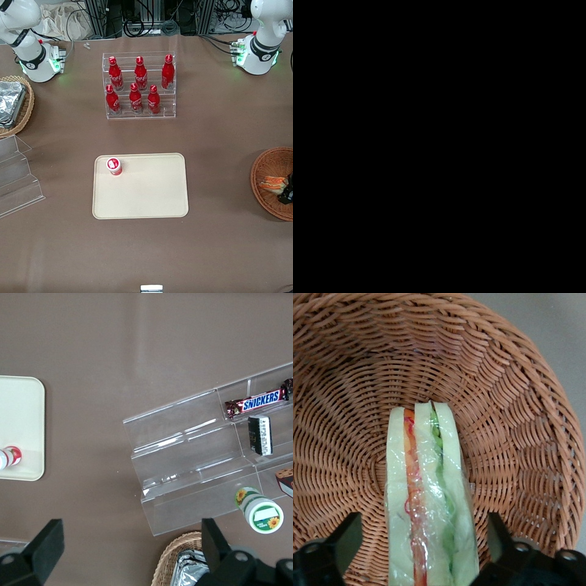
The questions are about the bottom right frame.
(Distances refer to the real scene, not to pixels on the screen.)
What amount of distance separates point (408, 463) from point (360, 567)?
0.471ft

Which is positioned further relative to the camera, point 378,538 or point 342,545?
point 378,538

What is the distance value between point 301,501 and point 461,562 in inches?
6.62

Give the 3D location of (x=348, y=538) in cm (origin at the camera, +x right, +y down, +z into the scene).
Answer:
(-4.9, 5.4, 13.0)

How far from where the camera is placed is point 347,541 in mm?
128

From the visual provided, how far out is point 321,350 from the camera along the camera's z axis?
7.63 inches

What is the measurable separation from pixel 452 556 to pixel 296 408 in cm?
18.3

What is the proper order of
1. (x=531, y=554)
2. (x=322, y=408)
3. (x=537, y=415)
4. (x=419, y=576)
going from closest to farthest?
(x=531, y=554), (x=419, y=576), (x=537, y=415), (x=322, y=408)

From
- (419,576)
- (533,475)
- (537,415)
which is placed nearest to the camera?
(419,576)

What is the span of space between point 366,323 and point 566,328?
0.554ft

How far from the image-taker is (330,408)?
218mm

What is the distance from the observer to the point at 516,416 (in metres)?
0.191

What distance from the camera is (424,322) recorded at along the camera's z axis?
17.5cm

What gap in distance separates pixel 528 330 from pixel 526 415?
83 millimetres

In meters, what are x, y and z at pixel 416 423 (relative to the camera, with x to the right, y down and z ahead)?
(-0.016, -0.011, 0.166)

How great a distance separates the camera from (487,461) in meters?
0.212

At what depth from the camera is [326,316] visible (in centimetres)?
17.3

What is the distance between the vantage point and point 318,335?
0.183 meters

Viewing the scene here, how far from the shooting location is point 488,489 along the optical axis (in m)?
0.211

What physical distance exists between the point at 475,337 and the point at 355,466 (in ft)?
0.497

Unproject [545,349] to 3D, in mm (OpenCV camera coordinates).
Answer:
(95, -80, 208)

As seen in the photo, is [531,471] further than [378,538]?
No

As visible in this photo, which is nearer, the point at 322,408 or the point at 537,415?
the point at 537,415
